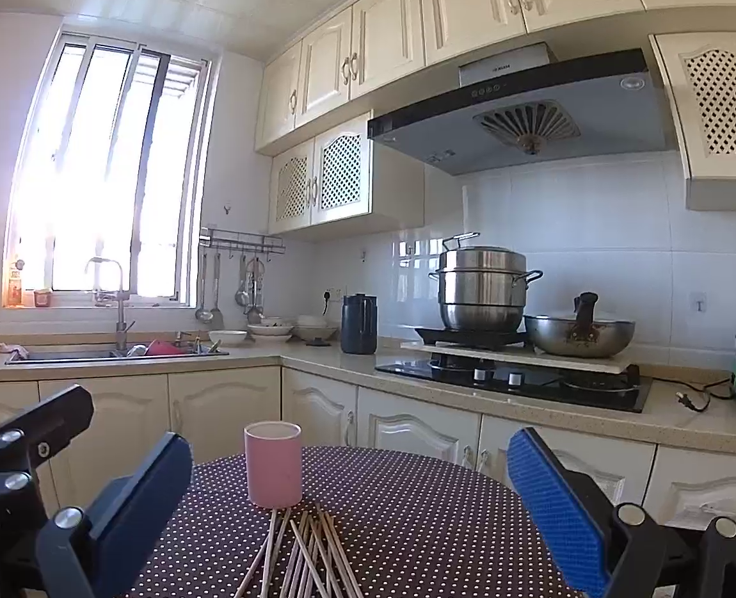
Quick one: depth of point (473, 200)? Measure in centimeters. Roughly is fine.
151
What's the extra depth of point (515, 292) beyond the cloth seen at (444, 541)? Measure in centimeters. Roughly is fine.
66
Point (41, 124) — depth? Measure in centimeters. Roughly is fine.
119
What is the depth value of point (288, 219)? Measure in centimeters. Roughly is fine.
187
